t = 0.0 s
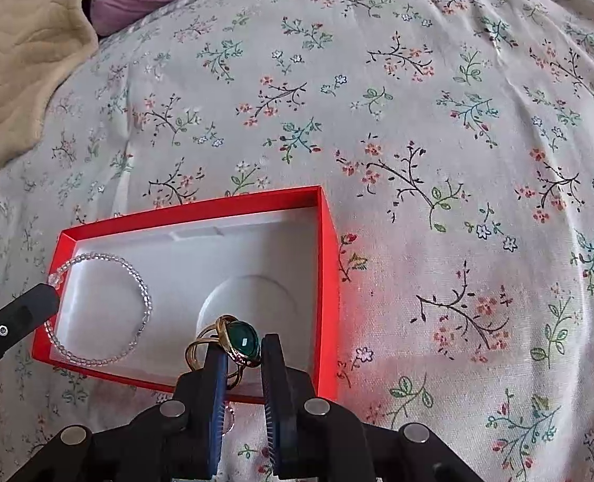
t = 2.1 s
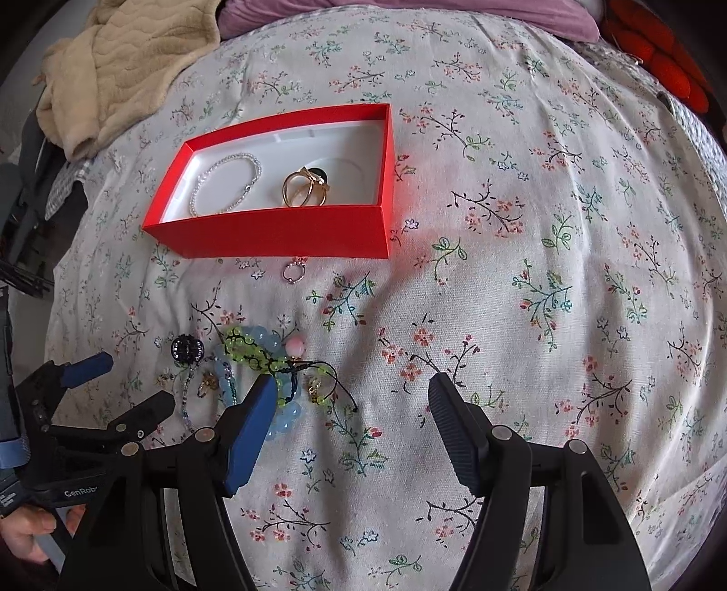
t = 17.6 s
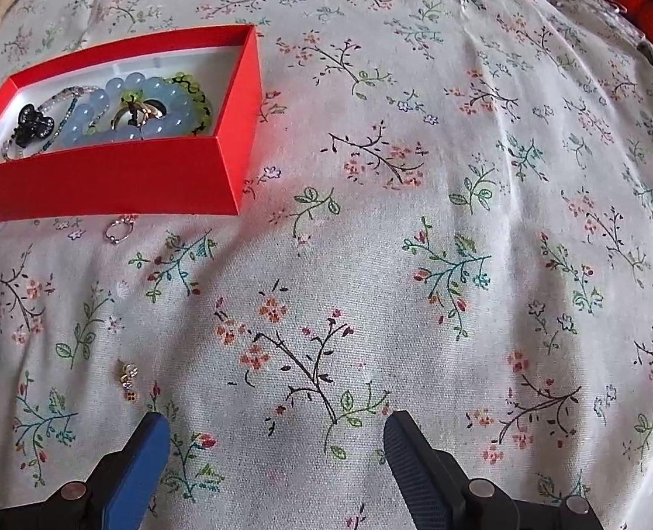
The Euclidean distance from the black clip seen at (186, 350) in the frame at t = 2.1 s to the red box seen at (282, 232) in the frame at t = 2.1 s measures 116 millimetres.
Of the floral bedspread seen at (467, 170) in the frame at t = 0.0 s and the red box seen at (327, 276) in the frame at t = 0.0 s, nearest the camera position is the red box.
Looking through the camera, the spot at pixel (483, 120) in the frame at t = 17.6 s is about 205 millimetres away.
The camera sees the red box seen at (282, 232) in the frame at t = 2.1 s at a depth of 159 millimetres.
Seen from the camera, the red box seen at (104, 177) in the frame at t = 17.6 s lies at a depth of 141 millimetres.
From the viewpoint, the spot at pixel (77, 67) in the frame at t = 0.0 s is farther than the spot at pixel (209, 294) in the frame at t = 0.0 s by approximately 228 millimetres.
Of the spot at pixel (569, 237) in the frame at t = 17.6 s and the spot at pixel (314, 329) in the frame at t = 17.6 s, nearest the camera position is the spot at pixel (314, 329) in the frame at t = 17.6 s.
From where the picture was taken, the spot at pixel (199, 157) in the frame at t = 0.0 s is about 246 millimetres away.
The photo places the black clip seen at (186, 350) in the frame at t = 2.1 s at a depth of 181 millimetres.
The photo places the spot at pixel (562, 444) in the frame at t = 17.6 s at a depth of 123 millimetres.
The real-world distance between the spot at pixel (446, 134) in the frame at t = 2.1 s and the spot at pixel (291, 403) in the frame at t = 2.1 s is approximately 238 millimetres.
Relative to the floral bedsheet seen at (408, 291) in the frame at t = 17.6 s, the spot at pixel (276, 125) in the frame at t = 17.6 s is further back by 40 millimetres.
